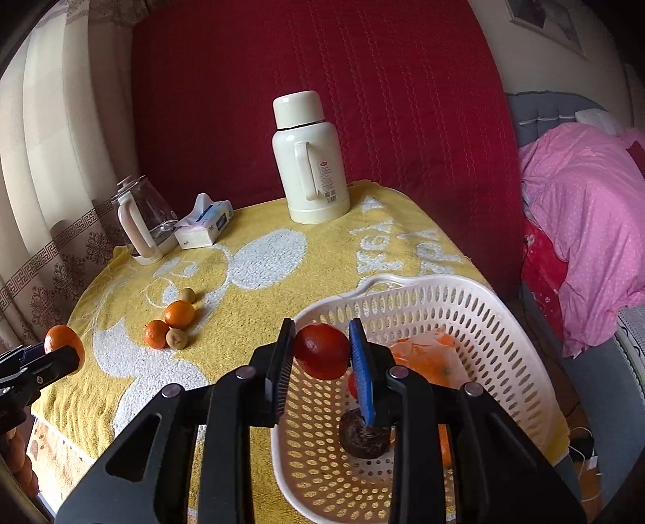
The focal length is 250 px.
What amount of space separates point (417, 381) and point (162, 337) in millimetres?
301

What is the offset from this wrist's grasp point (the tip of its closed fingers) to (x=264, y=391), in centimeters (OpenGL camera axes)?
(-2.0, -0.6, 5.5)

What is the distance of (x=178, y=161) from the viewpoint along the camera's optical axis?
0.918 metres

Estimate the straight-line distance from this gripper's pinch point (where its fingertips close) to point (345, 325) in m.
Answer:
0.071

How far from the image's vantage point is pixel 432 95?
0.738m

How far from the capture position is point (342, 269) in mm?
332

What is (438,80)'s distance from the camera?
0.707 metres

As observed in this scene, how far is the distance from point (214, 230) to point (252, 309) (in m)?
0.260

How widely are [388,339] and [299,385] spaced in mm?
88

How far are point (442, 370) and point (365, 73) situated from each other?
3.331 ft

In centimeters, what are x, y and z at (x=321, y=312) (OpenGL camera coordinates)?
(0.2, -3.7, -18.7)

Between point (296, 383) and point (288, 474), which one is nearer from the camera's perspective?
point (288, 474)

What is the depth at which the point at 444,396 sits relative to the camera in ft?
0.229

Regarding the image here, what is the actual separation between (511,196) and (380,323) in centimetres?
106.9

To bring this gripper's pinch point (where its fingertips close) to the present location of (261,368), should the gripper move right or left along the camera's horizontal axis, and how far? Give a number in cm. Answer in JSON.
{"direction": "left", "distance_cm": 2.3}

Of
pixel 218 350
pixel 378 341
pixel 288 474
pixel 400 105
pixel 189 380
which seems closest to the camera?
pixel 288 474

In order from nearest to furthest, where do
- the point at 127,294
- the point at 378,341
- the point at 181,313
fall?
the point at 378,341 < the point at 181,313 < the point at 127,294

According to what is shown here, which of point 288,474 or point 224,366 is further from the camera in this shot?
point 224,366

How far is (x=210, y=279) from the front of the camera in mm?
372

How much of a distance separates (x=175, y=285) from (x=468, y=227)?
40.75 inches

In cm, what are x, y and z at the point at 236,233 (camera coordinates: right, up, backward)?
(-17.5, 6.4, -49.9)

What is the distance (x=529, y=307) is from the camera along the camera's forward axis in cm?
86.0

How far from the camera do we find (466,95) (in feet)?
2.333

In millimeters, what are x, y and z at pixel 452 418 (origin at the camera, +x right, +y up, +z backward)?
(44, -52, -62)

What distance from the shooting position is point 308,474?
10.5cm

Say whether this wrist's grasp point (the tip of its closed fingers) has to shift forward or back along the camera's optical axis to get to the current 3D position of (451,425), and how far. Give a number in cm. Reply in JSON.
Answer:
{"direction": "back", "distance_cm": 6.8}

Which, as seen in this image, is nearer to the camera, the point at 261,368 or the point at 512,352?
the point at 261,368
